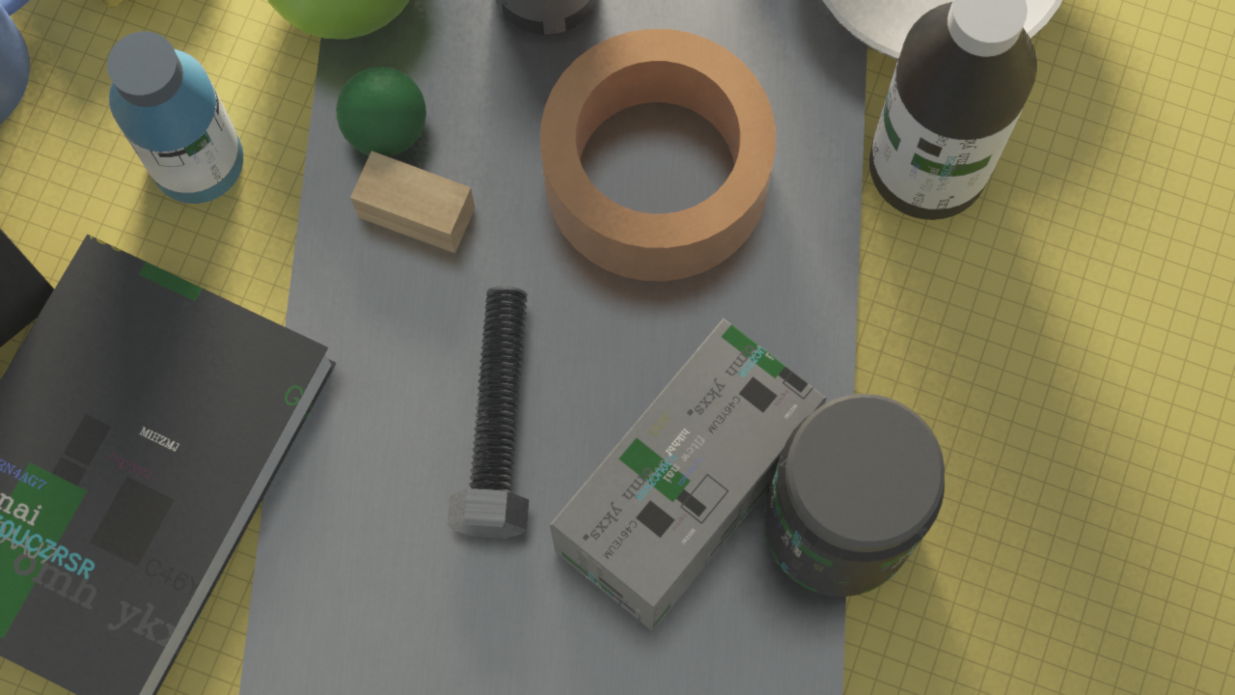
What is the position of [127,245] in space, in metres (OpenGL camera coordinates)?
(-0.235, 0.049, -0.936)

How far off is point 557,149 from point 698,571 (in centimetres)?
20.3

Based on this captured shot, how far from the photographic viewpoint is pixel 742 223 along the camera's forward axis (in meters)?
0.899

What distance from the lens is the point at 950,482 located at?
2.956 feet

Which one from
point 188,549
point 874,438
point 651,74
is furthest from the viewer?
point 651,74

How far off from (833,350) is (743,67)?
0.457ft

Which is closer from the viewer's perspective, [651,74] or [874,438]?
[874,438]

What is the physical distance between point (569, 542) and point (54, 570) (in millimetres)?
232

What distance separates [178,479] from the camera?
875mm

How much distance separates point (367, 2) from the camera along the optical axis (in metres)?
0.913

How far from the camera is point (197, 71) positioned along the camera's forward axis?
870 mm

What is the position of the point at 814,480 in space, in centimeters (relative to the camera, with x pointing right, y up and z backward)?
(7.9, -5.3, -78.4)

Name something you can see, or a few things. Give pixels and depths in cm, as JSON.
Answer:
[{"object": "box", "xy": [684, 474], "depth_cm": 83.5}, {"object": "ball", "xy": [381, 111], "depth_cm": 90.9}]

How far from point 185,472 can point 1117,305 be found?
44.1cm

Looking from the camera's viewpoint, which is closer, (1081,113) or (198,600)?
(198,600)

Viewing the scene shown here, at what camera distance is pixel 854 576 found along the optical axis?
82.8 cm

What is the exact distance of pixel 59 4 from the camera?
973 millimetres

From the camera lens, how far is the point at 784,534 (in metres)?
0.827
